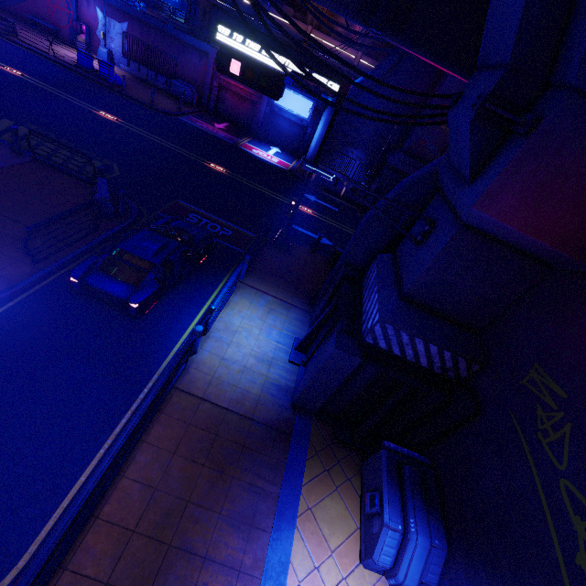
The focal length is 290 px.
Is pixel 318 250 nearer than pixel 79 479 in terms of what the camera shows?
No

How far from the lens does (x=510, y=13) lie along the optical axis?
4297mm

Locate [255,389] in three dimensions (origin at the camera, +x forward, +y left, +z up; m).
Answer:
(8.33, 1.05, -2.75)

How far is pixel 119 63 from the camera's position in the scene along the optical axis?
26984 mm

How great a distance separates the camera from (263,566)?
18.6 feet

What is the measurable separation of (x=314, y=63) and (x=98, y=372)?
1179 cm

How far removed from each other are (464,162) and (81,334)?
9.77m

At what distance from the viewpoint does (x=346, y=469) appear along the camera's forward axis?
301 inches

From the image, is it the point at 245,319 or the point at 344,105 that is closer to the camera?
the point at 245,319

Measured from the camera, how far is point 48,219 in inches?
329

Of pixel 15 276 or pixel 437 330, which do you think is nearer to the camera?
pixel 437 330

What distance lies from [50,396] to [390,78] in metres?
27.5

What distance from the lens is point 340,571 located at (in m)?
6.03

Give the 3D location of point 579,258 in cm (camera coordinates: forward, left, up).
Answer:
(501, -489, 59)

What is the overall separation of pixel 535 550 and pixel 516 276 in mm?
4703

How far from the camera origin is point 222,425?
23.9 ft

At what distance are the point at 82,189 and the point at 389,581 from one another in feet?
51.5

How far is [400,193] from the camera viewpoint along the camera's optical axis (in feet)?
27.6

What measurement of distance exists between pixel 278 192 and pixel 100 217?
1192cm

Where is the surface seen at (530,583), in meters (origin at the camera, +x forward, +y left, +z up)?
(4.69, -3.80, -4.65)

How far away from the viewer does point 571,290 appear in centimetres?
611

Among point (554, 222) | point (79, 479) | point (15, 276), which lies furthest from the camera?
point (15, 276)

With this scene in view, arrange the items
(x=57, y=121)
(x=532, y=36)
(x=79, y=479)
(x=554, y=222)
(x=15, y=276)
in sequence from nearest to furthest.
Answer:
(x=532, y=36), (x=554, y=222), (x=79, y=479), (x=15, y=276), (x=57, y=121)
